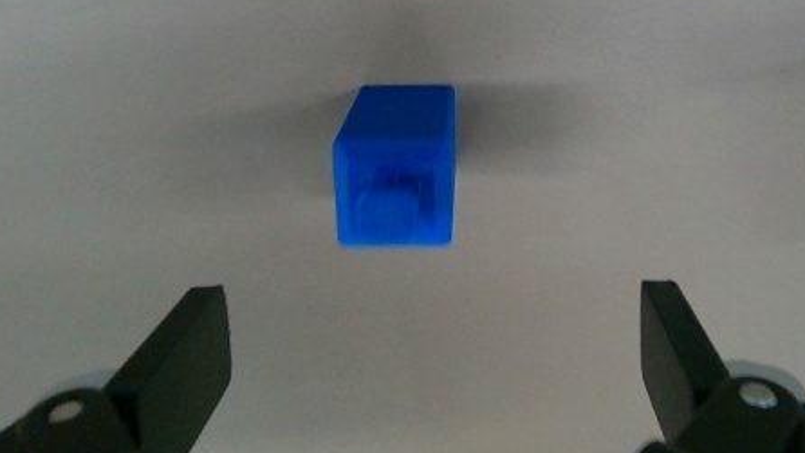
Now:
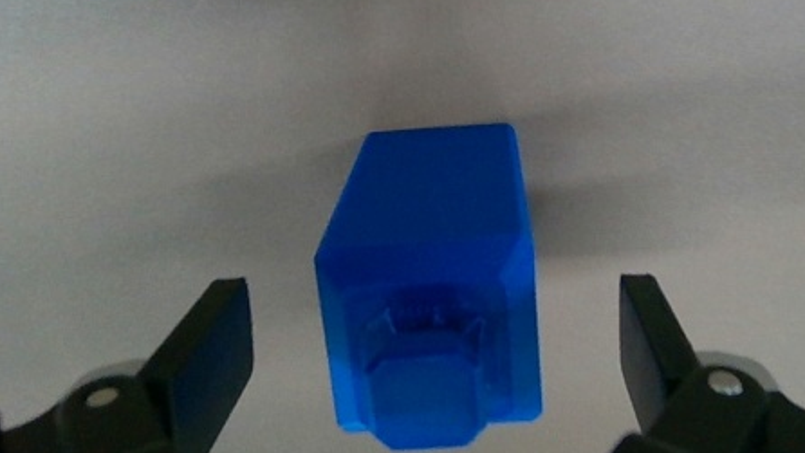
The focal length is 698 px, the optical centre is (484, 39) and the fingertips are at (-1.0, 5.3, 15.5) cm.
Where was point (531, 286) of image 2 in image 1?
[450, 169]
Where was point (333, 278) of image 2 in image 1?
[342, 152]
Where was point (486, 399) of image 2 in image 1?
[420, 224]
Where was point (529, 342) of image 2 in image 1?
[447, 199]
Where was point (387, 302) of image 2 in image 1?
[371, 169]
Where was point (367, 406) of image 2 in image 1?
[355, 219]
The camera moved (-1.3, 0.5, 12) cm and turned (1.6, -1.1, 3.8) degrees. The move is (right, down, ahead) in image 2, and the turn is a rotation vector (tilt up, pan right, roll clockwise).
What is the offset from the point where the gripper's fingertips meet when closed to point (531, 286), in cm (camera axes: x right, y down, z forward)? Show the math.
Match in image 1: (450, 169)
Lens distortion: small
Corrected for the turn = (450, 169) rotated by (-1.6, 1.1, -3.8) degrees = (473, 191)
Disparity in y = 191 - 286 = -95 px
Pixels from centre = 191 - 39 = 152 px
Depth = (focal length * move down - pixels from centre * move ahead) / disparity = (698 * 0.5 - 152 * 12) / (-95) = (349 - 1824) / (-95) = -1475 / (-95) = 15.5 cm
Right of the camera = (x - centre x) * depth / focal length = (531 - 484) * 15.5 / 698 = 1.0 cm
Down from the camera = (y - centre y) * depth / focal length = (286 - 39) * 15.5 / 698 = 5.5 cm
From the fingertips = (right, down, depth) - fingertips = (1.0, 5.5, 15.5) - (-1.0, 5.3, 15.5) = (2.0, 0.2, 0.0) cm
Would closing now pinch that exact spot? maybe
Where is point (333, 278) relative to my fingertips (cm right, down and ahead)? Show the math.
Match in image 1: (342, 152)
Lens distortion: small
Corrected for the turn = (342, 152) rotated by (-1.6, 1.1, -3.8) degrees = (364, 180)
Disparity in y = 180 - 278 = -98 px
Pixels from centre = 180 - 39 = 141 px
Depth = (focal length * move down - pixels from centre * move ahead) / disparity = (698 * 0.5 - 141 * 12) / (-98) = (349 - 1692) / (-98) = -1343 / (-98) = 13.7 cm
Right of the camera = (x - centre x) * depth / focal length = (333 - 484) * 13.7 / 698 = -3.0 cm
Down from the camera = (y - centre y) * depth / focal length = (278 - 39) * 13.7 / 698 = 4.7 cm
From the fingertips = (right, down, depth) - fingertips = (-3.0, 4.7, 13.7) - (-1.0, 5.3, 15.5) = (-2.0, -0.6, -1.8) cm
Would closing now pinch that exact spot? yes
